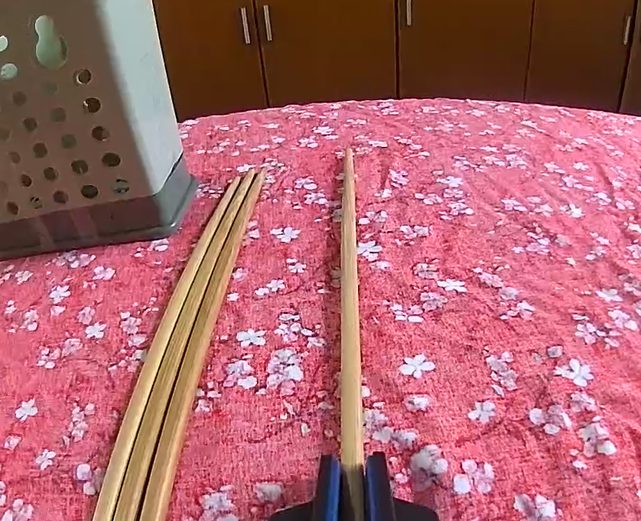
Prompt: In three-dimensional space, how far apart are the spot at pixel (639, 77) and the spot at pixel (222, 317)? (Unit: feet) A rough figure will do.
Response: Somewhere around 5 feet.

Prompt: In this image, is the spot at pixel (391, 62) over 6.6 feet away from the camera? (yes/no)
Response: No.

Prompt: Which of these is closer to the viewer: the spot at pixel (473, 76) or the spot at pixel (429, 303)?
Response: Looks like the spot at pixel (429, 303).

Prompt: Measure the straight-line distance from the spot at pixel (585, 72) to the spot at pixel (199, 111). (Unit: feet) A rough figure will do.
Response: My estimate is 4 feet.

